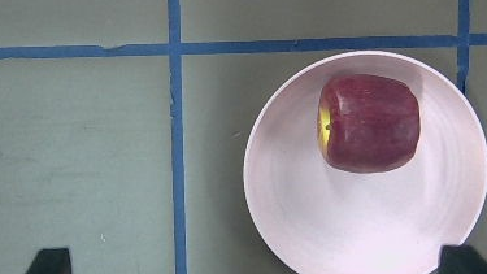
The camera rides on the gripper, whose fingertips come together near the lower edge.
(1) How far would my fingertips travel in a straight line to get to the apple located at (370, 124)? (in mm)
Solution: ~292 mm
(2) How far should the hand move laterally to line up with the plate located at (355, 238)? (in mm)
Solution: 104 mm to the right
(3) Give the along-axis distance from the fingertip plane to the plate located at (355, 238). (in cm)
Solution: ~33.6 cm
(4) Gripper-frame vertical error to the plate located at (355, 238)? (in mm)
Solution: 135 mm down
